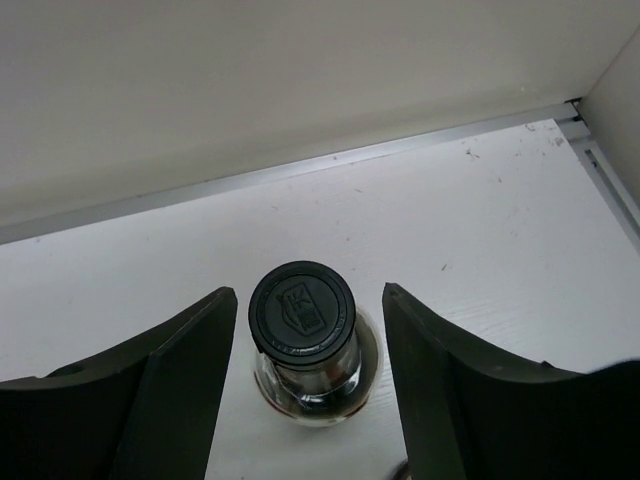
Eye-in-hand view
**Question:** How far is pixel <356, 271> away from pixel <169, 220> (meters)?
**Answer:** 0.202 m

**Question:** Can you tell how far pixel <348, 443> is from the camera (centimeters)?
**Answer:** 32.0 cm

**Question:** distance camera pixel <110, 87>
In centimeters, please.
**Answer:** 30.5 cm

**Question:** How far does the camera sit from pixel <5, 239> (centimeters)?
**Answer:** 41.1 cm

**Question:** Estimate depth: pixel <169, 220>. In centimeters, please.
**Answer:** 41.1 cm

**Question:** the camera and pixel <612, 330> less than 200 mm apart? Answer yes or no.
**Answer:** no

